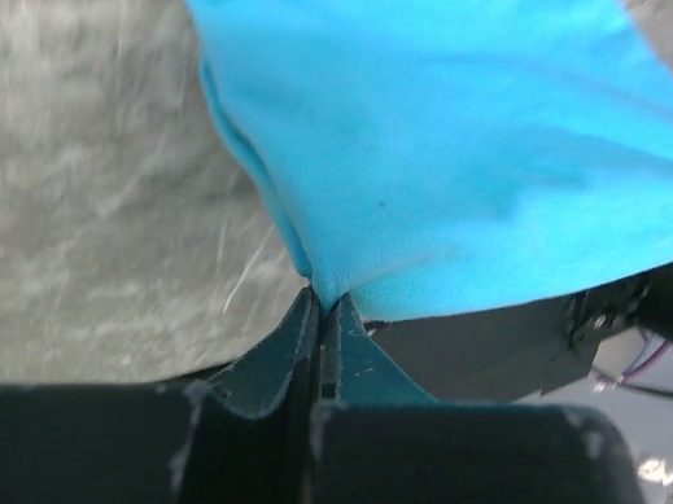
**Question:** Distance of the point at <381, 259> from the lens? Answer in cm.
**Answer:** It's about 14.6cm away.

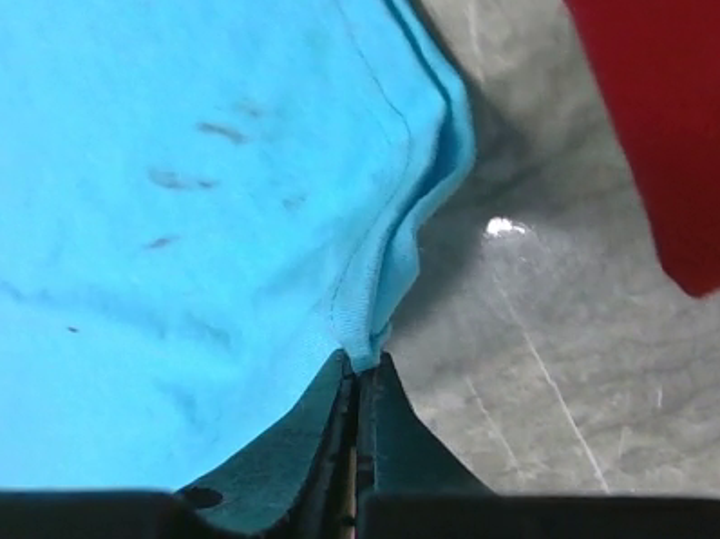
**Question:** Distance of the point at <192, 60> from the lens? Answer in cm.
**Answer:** It's about 19.4cm away.

